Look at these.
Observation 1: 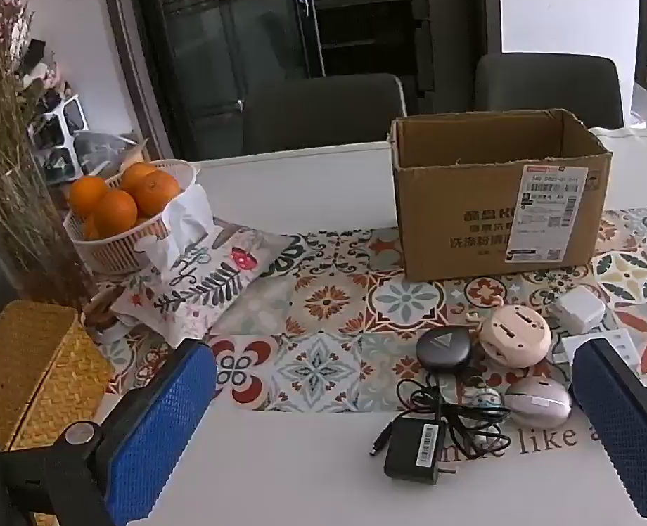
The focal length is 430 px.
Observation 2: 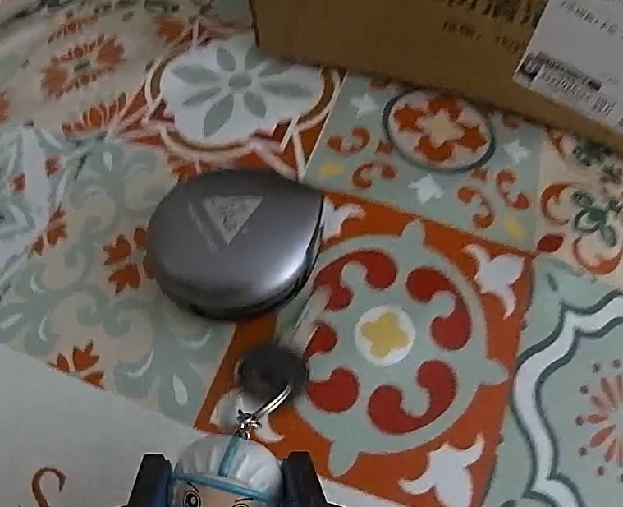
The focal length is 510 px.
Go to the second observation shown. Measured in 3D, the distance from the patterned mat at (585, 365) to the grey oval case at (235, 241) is 12.9 cm.
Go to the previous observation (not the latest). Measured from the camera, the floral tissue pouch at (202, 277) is 50.9 cm away.
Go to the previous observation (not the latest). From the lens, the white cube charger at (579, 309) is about 38.8 cm away.
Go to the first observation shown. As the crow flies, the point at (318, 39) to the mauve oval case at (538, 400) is 163.4 cm.
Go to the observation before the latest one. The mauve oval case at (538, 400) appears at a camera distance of 32.6 cm.
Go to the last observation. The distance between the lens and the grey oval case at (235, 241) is 15.1 cm.
